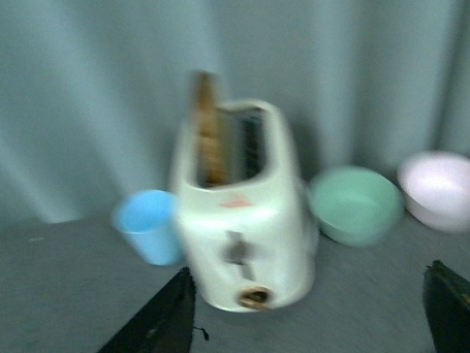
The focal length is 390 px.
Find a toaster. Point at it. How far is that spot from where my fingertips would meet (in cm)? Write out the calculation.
Where the fingertips would meet: at (302, 277), depth ≈ 10.2 cm
Toaster: at (248, 233), depth ≈ 36.2 cm
Forward = object depth − fingertip depth = 36.2 − 10.2 = 26.0 cm
Right of the fingertips ≈ -2.8 cm
Down from the fingertips ≈ 1.4 cm
Total distance = √(forward² + right² + down²) = √(26.0² + (-2.8)² + 1.4²) = 26.2 cm
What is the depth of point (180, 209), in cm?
38.1
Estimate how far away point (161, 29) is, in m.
0.458
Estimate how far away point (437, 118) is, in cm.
54.2
